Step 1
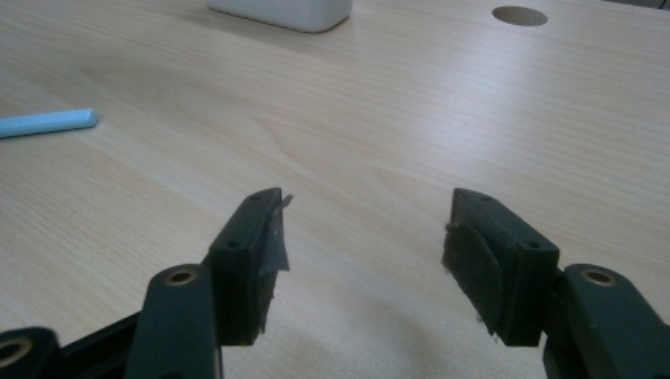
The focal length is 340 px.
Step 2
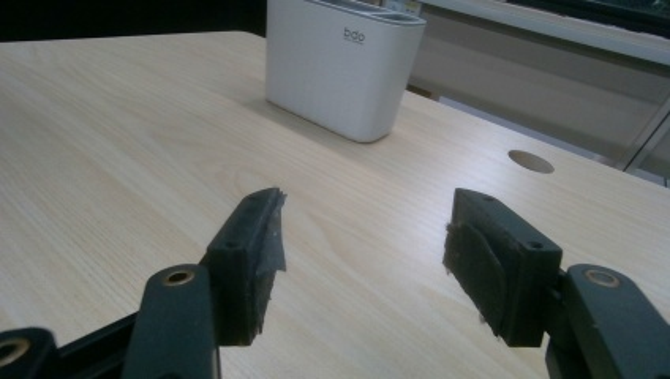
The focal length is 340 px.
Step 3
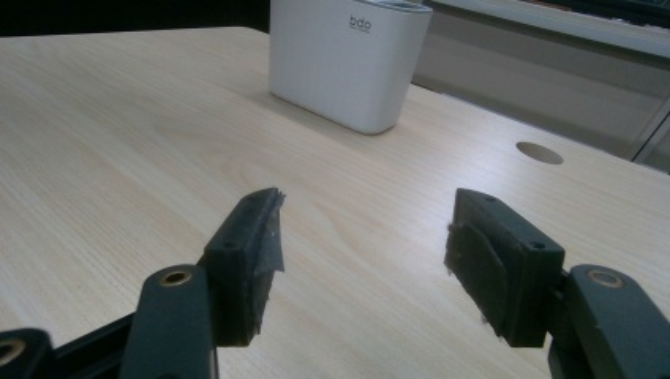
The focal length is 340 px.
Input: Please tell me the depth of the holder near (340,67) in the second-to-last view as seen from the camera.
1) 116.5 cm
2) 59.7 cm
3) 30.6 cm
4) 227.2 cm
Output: 3
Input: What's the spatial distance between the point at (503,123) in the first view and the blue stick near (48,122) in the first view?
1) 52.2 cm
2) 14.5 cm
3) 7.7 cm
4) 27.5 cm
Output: 4
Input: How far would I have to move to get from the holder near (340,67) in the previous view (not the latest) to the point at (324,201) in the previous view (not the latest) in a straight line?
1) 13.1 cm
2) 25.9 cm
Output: 1
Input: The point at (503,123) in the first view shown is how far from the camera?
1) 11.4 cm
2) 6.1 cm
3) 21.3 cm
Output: 3
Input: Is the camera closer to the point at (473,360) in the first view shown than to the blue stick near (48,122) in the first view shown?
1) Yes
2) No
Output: 1
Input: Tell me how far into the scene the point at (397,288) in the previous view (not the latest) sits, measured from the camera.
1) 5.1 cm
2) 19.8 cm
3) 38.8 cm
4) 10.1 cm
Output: 2
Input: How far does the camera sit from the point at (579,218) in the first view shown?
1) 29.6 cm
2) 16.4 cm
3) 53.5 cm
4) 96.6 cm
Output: 2
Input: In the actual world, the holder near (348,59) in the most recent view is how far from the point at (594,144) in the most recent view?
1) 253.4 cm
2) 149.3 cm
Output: 2
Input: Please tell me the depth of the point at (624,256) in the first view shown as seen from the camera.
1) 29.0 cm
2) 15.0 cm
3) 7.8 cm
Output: 2
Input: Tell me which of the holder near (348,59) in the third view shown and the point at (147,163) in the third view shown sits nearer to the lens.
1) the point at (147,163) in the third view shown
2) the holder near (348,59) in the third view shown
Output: 1
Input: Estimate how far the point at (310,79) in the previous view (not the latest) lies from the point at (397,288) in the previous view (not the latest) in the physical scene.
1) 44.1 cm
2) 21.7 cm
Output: 2
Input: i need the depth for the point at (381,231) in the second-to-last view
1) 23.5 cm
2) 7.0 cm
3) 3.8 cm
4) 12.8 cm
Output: 1
